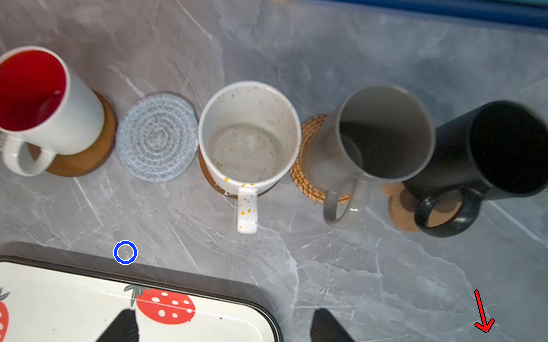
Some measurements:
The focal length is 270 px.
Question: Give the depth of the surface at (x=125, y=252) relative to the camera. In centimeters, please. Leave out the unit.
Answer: 29.2

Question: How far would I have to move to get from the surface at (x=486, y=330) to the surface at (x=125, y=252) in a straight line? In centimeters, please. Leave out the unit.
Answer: 41.9

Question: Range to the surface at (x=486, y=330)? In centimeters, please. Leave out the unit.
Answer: 34.9

